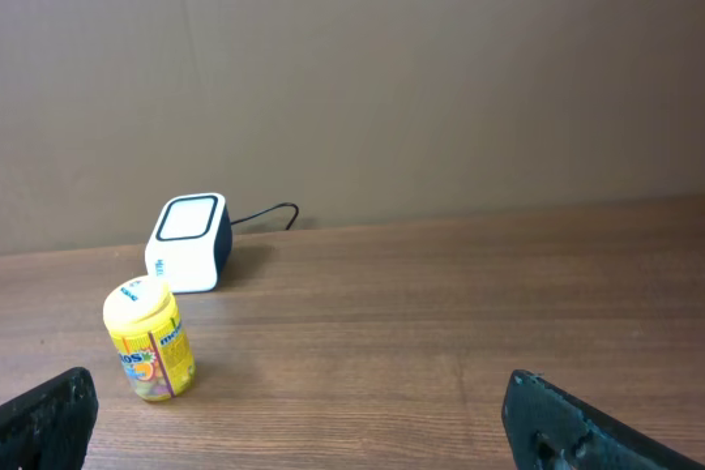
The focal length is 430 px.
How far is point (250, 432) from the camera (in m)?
0.318
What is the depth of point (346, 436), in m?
0.301
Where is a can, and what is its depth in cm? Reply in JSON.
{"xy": [142, 321], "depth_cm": 32.6}
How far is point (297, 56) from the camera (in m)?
0.552
